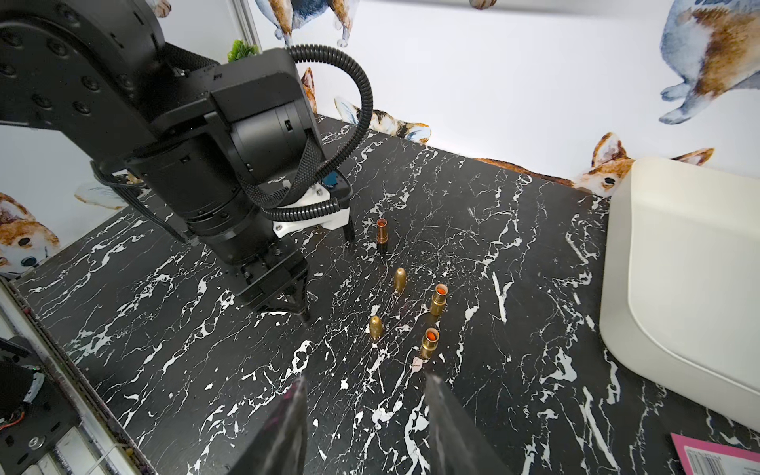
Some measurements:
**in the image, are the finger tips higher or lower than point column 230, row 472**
higher

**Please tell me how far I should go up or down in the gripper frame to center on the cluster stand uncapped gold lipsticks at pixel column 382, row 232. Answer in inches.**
down by 3.6 inches

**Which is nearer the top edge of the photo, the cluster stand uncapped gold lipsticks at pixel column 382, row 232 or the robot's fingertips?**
the cluster stand uncapped gold lipsticks at pixel column 382, row 232

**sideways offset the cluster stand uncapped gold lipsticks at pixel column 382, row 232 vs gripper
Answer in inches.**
right by 0.8 inches

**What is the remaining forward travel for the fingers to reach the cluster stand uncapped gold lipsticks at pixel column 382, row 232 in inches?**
12.8 inches

